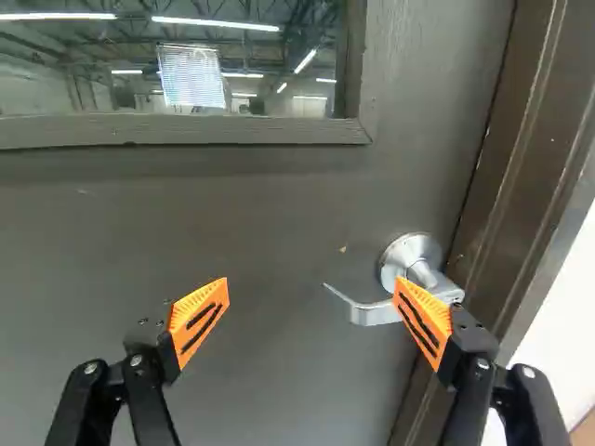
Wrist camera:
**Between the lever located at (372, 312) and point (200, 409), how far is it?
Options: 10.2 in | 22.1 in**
10.2 in

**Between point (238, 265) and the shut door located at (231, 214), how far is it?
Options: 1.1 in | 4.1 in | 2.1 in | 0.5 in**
2.1 in

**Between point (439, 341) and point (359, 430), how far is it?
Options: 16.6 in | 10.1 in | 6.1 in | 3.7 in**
16.6 in

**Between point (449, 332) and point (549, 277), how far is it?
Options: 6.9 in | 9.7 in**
6.9 in

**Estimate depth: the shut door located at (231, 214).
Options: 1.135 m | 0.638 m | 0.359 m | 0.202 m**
0.202 m

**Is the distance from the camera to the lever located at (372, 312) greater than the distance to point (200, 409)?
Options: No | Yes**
No

